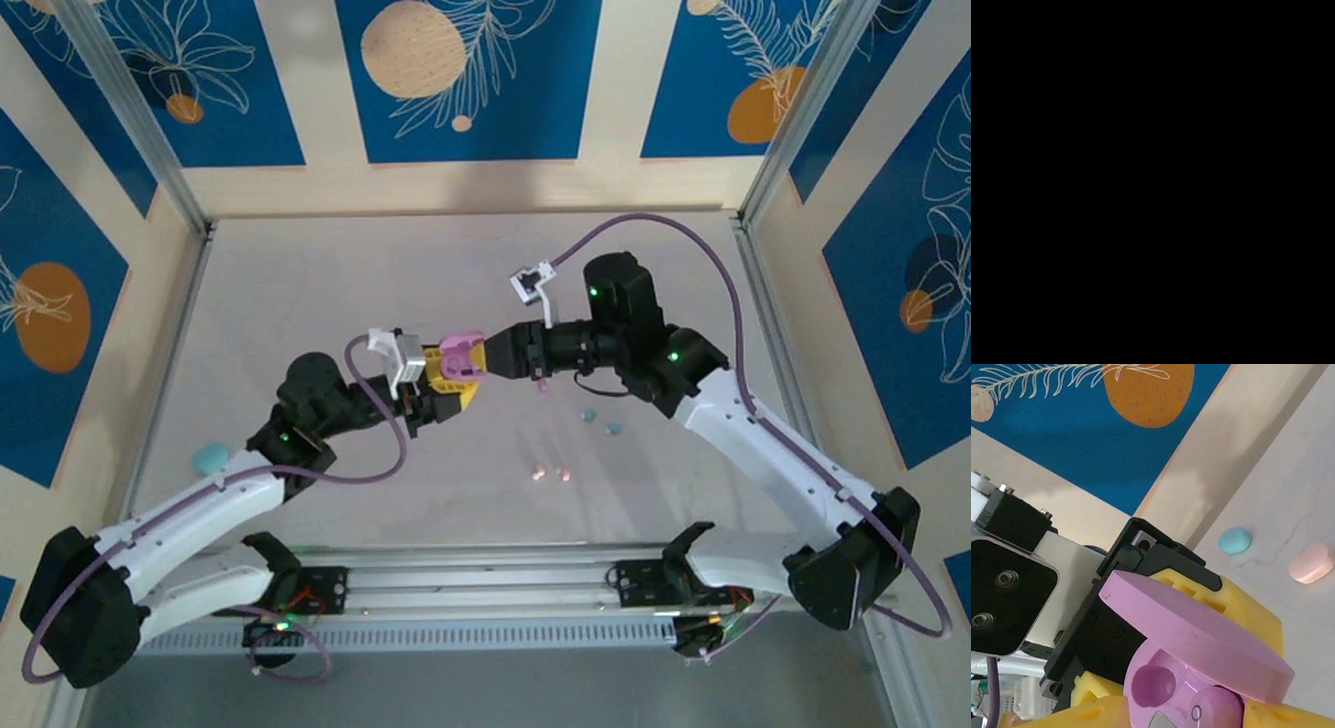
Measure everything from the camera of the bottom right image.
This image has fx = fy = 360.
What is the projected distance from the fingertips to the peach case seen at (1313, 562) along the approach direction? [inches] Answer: 13.8 in.
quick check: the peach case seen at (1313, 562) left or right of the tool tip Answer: Right.
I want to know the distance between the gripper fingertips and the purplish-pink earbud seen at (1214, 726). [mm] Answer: 8 mm.
